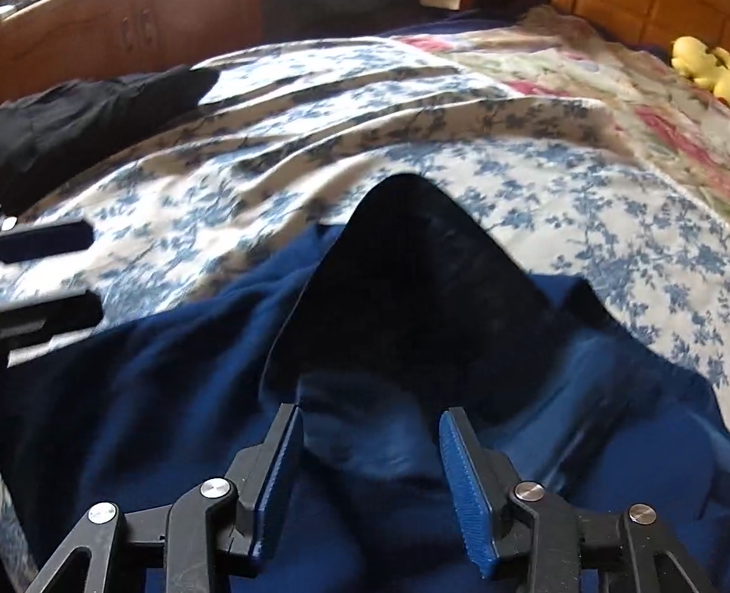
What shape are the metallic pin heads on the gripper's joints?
Round
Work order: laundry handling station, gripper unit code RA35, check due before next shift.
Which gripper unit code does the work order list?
RA35
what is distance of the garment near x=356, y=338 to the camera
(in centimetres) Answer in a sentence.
The garment near x=356, y=338 is at a depth of 18.7 cm.
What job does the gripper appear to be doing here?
It seems to be handling or folding a piece of fabric laid out on a bed.
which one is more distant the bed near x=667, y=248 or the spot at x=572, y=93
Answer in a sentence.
Between the spot at x=572, y=93 and the bed near x=667, y=248, the one that lies farther from the camera is the spot at x=572, y=93.
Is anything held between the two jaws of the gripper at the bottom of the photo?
No, the jaws are open and not gripping anything, with dark blue cloth in view beyond them.
